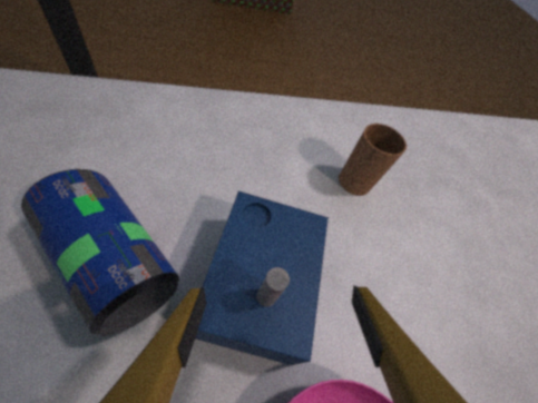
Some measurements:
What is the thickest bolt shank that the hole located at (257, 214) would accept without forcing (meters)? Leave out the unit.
0.025

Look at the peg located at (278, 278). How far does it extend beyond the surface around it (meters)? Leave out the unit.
0.041

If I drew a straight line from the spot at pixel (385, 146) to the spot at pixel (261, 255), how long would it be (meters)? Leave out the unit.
0.210

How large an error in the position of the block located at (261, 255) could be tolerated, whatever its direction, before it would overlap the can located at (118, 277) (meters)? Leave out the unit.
0.021

